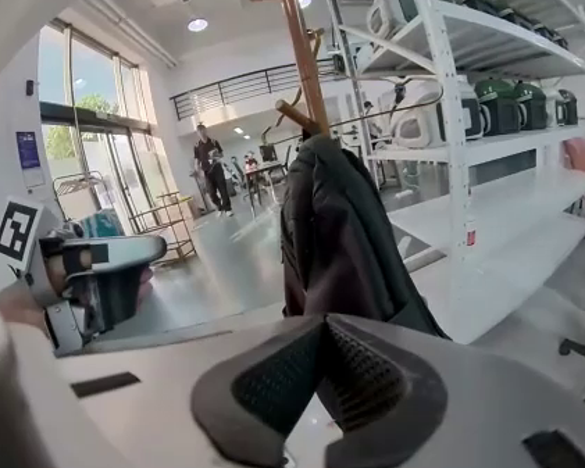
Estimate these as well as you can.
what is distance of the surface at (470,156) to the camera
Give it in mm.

420

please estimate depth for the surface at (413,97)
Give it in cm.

57.5

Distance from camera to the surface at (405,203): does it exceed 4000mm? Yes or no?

No.

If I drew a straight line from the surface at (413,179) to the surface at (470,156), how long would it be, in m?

2.878

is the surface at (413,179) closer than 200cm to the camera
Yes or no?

No.

